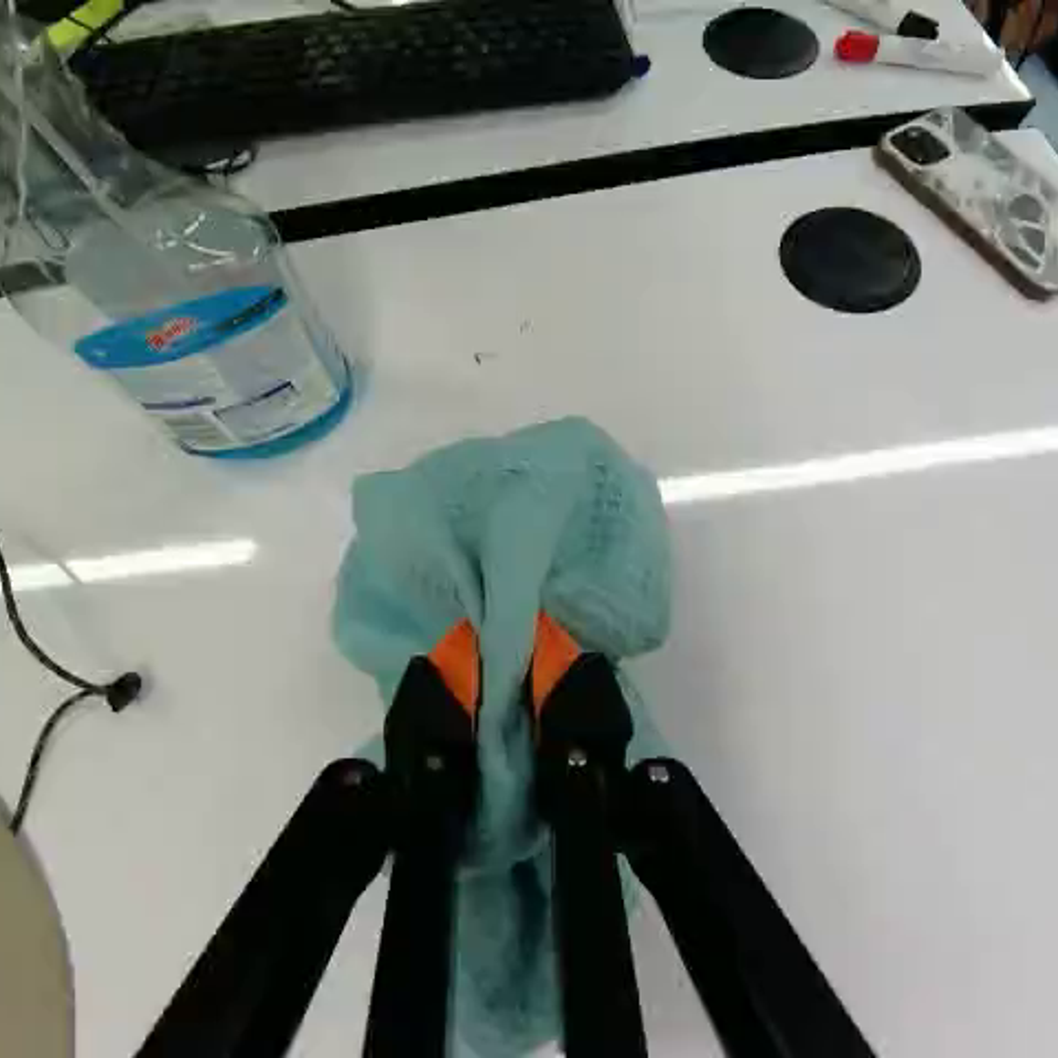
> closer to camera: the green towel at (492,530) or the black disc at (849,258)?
It looks like the green towel is nearer.
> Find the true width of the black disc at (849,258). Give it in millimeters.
About 90 millimeters.
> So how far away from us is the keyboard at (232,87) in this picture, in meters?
It's about 0.383 meters away.
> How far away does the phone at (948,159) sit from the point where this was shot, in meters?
About 0.359 meters.
